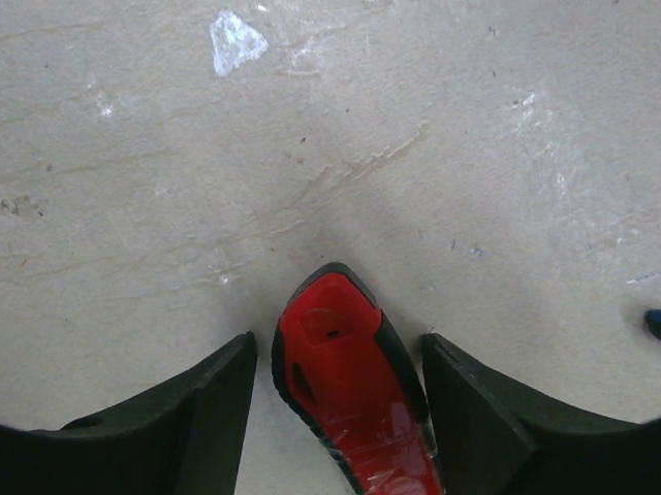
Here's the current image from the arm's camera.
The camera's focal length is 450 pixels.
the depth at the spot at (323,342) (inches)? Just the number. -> 5.0
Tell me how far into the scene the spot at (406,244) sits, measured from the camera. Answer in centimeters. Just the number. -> 14.4
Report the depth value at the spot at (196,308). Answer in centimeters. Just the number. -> 15.1
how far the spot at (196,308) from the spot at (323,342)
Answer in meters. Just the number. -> 0.050
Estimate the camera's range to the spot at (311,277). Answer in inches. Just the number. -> 5.2
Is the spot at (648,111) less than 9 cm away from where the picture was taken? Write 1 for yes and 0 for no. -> 0
